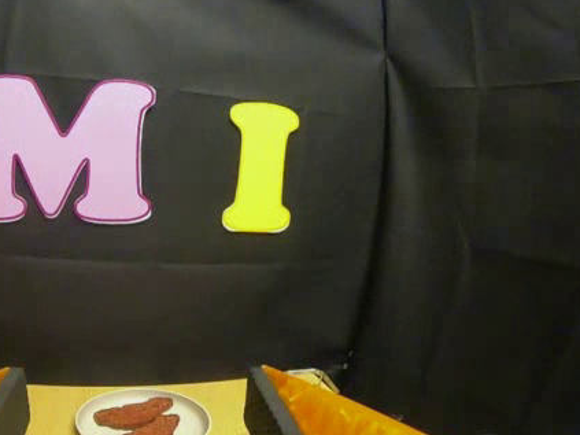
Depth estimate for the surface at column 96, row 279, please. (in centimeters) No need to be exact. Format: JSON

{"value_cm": 77}

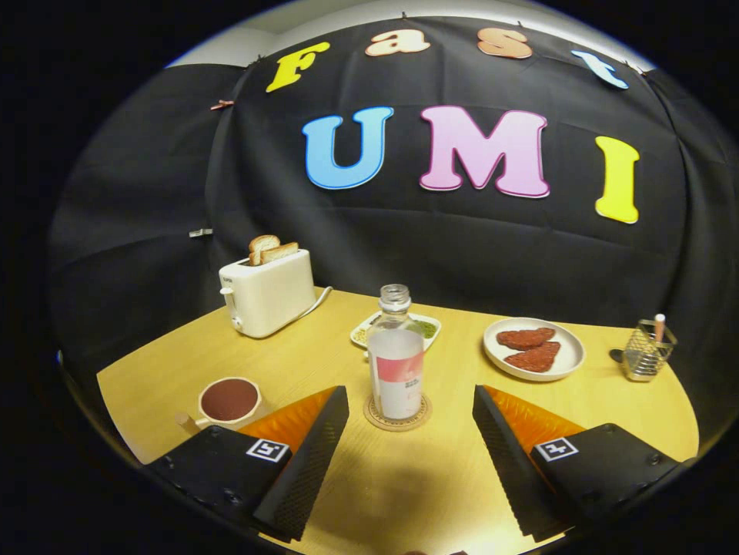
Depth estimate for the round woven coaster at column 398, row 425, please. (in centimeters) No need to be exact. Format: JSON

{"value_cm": 26}

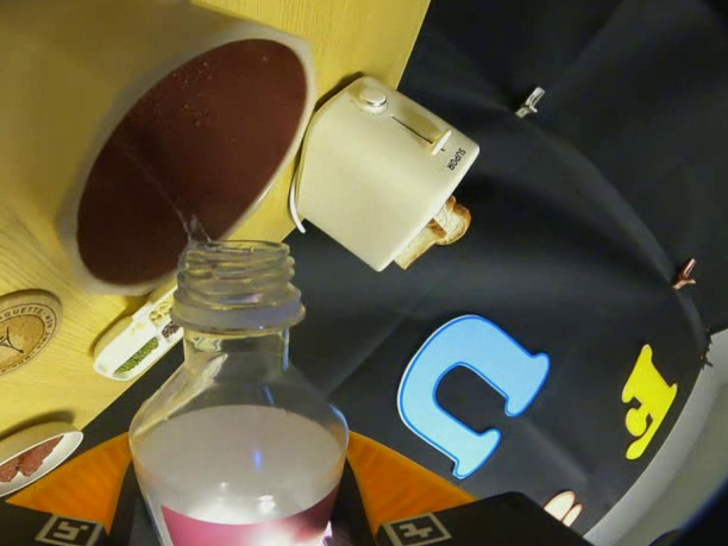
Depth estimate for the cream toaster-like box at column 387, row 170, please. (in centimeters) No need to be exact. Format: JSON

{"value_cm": 36}

